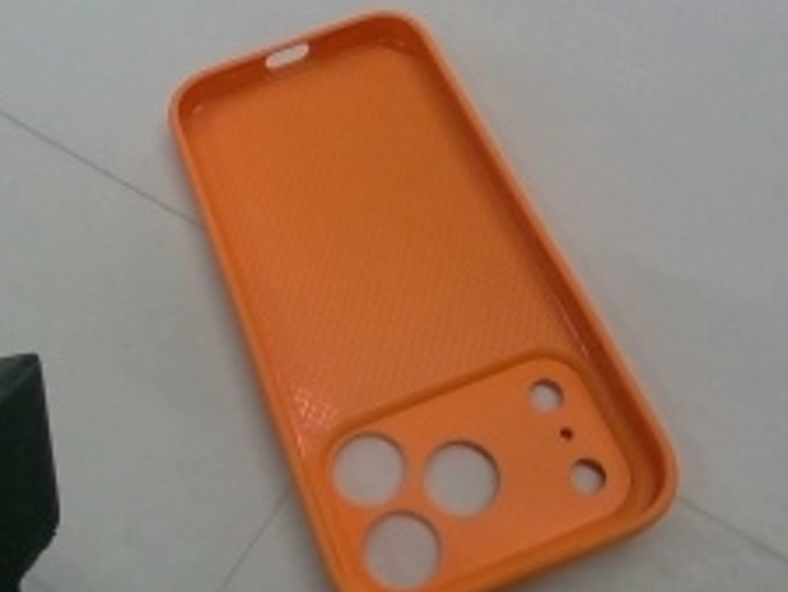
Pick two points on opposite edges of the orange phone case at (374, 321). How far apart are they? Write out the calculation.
Physical span ≈ 7.7 cm
Opposite edges: (259, 368), (555, 250)
Span in the image = √((555 - 259)² + (368 - 250)²) = 319 px
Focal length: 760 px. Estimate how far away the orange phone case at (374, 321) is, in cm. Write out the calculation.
Depth = focal length · physical span / span in the image = 760 · 7.7 / 319 = 18.3 cm
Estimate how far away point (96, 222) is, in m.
0.206
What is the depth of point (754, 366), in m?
0.177
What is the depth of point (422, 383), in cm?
18.0
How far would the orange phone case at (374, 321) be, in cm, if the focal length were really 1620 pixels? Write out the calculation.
Depth = focal length · physical span / span in the image = 1620 · 7.7 / 319 = 39.1 cm
